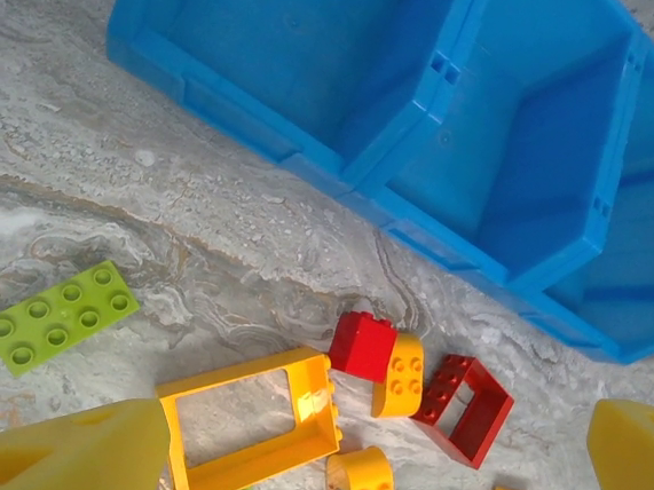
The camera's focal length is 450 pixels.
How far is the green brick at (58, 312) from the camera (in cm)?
22.5
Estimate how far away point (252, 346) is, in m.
0.294
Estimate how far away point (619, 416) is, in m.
0.082
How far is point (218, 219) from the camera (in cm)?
29.1
